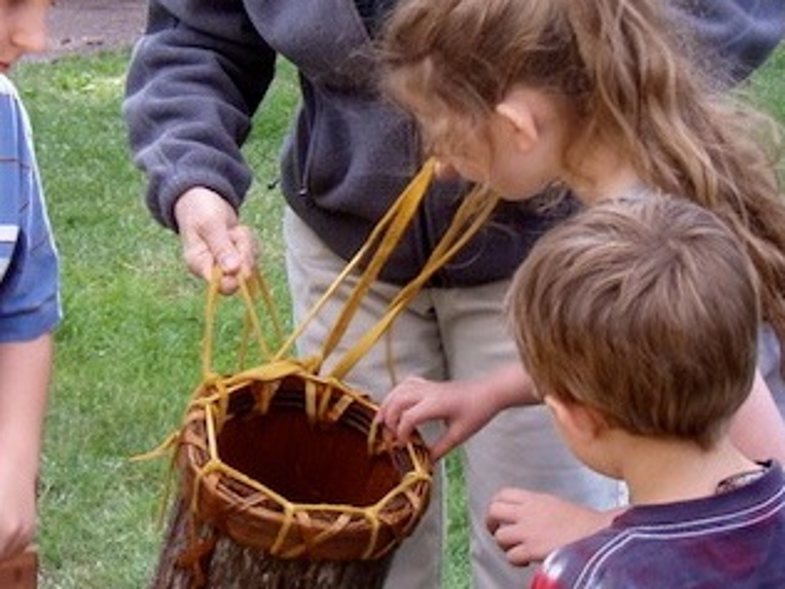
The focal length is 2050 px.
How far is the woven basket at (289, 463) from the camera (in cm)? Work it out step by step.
Opposite edges: (176, 462), (431, 463)
Real size ≈ 29.2 cm
Size in the image = √((431 − 176)² + (463 − 462)²) = 255 px
Distance from the camera = focal length × real size ÷ size in the image = 2050 × 29.2 ÷ 255 = 234.7 cm
